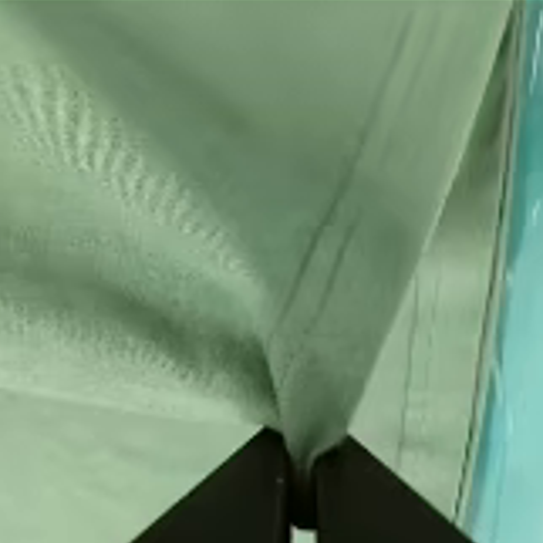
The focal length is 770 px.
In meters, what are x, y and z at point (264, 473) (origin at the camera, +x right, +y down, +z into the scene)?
(-0.001, 0.035, 0.133)

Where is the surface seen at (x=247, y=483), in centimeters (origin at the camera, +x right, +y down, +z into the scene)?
(-0.4, 3.6, 12.8)

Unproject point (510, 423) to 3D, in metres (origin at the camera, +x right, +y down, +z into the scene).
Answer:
(0.092, 0.058, 0.296)

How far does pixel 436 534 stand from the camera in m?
0.112

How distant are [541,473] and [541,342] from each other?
0.195 feet

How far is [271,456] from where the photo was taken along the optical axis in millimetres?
141

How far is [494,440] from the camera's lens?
0.299m

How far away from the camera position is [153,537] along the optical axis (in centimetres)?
10.7

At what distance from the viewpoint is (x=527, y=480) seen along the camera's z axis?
0.305m

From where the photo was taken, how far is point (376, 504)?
0.400ft

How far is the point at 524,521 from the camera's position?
0.313 metres

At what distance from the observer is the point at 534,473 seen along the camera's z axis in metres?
0.304

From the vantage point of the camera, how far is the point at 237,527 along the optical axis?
111 mm

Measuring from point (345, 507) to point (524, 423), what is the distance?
7.52 inches
